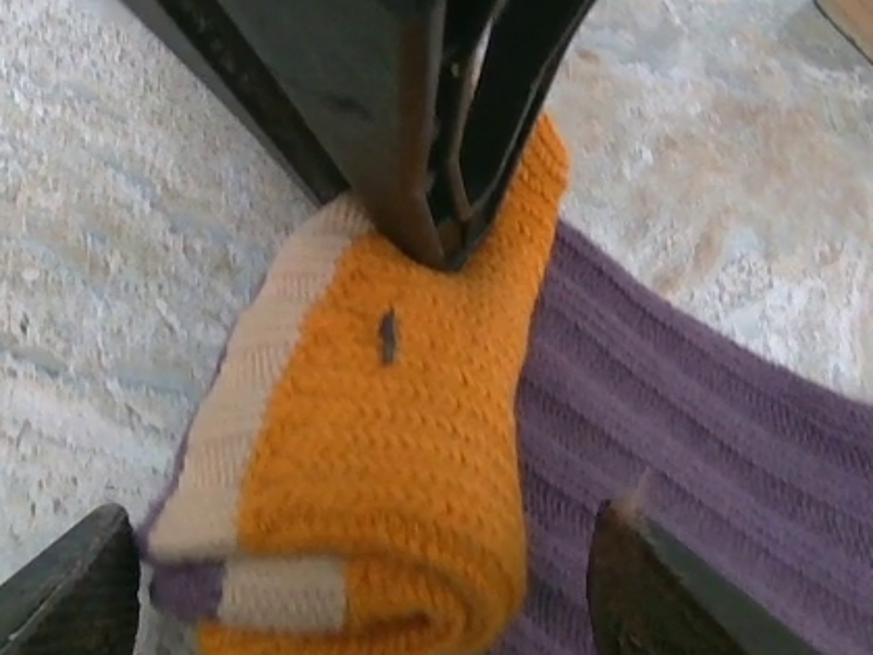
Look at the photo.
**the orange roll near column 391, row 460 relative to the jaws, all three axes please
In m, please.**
Right by 0.003 m; up by 0.013 m; forward by 0.000 m

